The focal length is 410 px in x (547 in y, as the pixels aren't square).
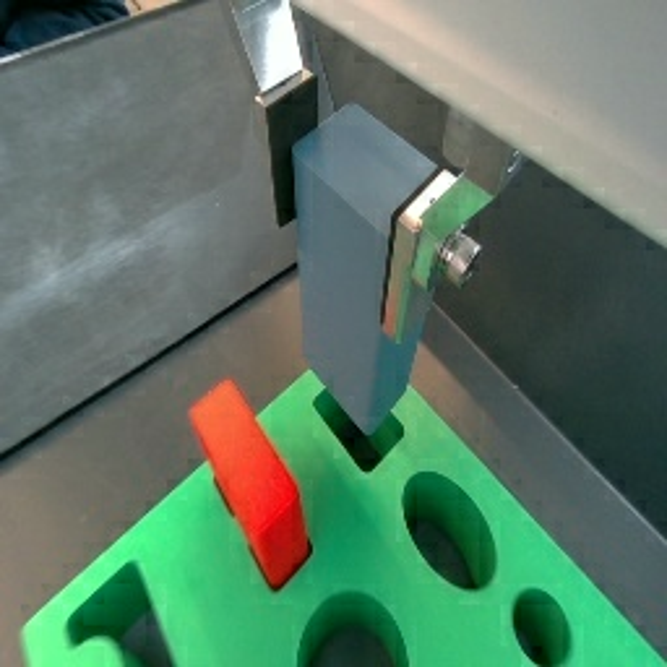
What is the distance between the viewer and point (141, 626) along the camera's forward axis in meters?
0.243

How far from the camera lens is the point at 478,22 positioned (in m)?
0.069

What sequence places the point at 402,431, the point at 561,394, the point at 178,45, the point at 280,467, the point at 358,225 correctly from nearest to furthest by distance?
the point at 358,225
the point at 280,467
the point at 402,431
the point at 561,394
the point at 178,45

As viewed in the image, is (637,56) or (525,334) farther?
(525,334)

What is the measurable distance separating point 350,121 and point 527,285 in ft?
0.686

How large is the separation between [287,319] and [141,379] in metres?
0.129

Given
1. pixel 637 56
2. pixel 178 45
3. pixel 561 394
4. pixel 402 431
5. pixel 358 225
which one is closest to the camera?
pixel 637 56

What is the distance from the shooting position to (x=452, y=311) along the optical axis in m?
0.354

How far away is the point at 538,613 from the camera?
209 millimetres

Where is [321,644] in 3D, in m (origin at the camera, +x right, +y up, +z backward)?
(-0.002, -0.133, -0.230)

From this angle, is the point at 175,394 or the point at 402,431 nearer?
the point at 402,431

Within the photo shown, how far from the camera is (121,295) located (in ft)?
1.109

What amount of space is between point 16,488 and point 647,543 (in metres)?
0.432

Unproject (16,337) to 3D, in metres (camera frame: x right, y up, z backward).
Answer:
(-0.238, -0.002, -0.310)

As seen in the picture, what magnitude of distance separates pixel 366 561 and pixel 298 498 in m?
0.057

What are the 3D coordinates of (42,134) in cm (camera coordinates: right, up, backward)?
(-22.9, 12.1, -32.5)

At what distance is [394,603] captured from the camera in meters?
0.200

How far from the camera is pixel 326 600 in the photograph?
20.4 cm

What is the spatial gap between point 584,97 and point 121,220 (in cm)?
35.4

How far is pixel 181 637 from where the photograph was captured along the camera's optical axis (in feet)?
0.647

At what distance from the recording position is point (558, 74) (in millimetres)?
63

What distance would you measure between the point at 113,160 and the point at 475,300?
0.317 meters

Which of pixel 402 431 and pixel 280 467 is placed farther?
pixel 402 431
